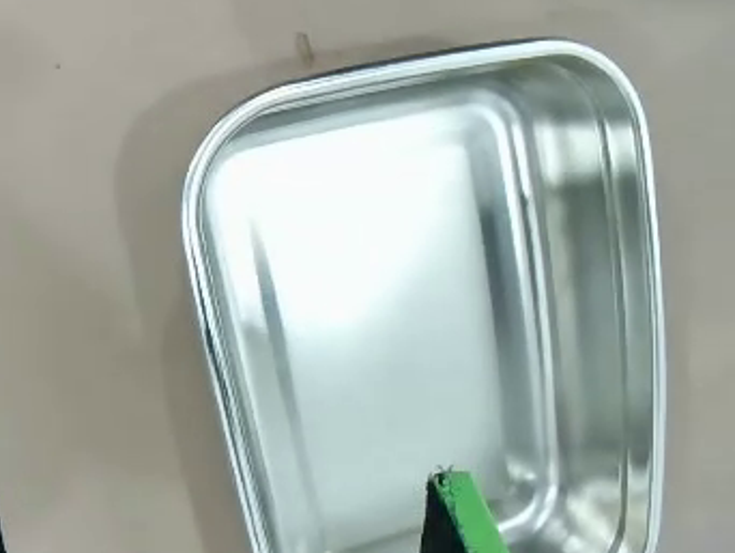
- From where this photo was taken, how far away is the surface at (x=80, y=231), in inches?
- 8.2 in
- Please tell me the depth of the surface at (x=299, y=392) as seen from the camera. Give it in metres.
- 0.240 m
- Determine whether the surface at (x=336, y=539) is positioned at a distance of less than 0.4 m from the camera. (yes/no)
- yes
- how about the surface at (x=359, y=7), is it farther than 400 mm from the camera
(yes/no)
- no
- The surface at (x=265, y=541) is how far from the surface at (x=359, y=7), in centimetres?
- 16.4 cm
